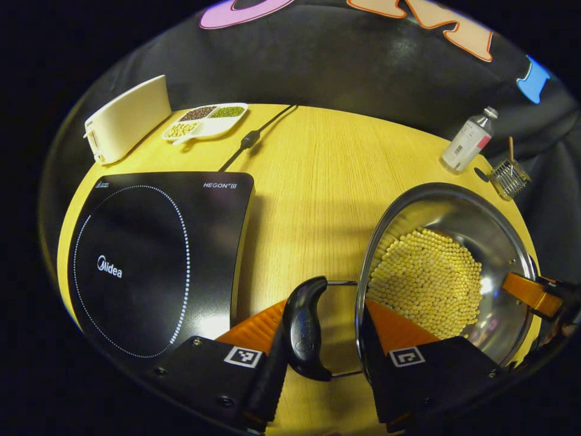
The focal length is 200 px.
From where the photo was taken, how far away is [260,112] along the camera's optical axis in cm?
35.0

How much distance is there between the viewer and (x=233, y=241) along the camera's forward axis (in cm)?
14.5

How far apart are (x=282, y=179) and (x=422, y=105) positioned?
404 mm

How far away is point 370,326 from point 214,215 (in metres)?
0.147

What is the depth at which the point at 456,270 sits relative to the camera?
0.524 feet

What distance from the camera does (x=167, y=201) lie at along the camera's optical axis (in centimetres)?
16.0

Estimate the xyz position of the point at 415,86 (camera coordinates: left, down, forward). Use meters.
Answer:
(-0.253, -0.342, 0.263)

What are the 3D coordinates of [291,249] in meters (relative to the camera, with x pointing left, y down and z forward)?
(0.000, 0.036, 0.193)

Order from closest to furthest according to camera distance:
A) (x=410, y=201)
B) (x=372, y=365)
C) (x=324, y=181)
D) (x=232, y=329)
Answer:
(x=372, y=365) → (x=232, y=329) → (x=410, y=201) → (x=324, y=181)

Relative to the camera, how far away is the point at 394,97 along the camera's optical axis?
12.24 inches

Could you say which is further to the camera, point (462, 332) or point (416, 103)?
point (416, 103)

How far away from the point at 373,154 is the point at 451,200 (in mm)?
177

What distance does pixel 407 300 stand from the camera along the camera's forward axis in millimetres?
148

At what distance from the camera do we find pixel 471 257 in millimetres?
159

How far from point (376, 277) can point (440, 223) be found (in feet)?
0.358

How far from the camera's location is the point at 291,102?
1.242 feet

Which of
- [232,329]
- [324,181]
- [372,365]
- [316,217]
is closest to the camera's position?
[372,365]

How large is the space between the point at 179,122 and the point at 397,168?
0.445 metres

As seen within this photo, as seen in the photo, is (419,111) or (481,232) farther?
(419,111)

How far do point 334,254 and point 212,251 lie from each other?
4.66 inches

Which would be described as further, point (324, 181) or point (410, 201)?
point (324, 181)

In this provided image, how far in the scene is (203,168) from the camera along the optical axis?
25.3 cm

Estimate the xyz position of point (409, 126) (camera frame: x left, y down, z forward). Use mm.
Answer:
(-293, -277, 378)
